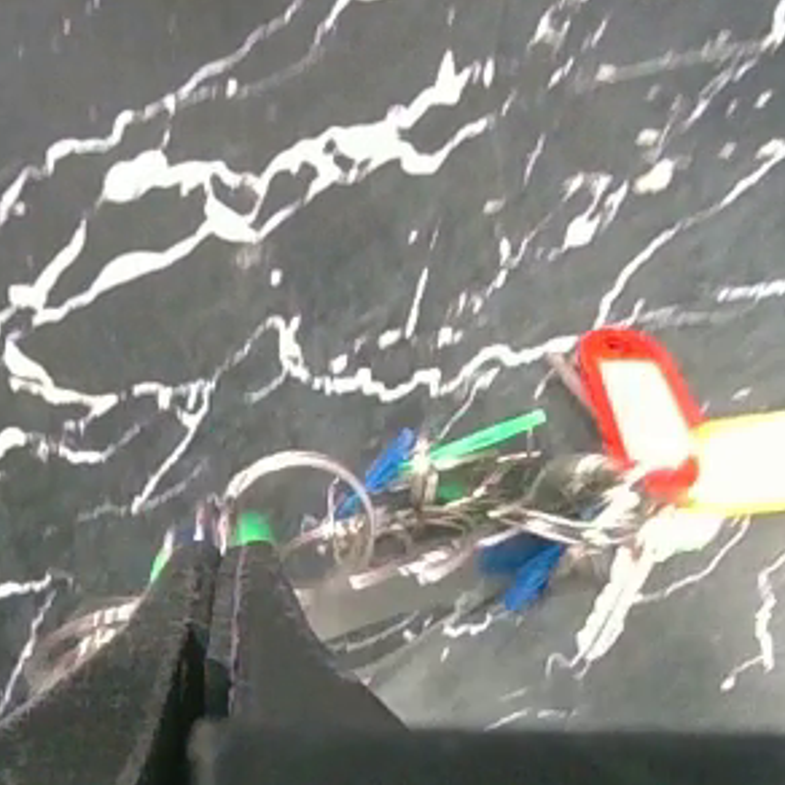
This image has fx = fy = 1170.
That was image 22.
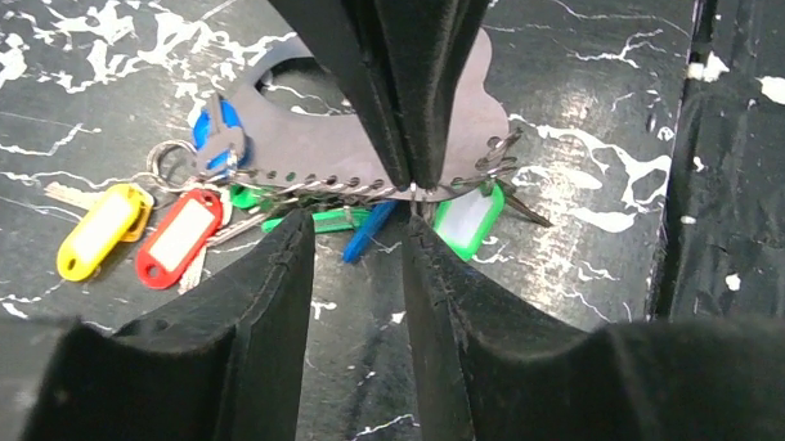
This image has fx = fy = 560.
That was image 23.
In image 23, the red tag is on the left.
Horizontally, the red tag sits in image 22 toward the right.
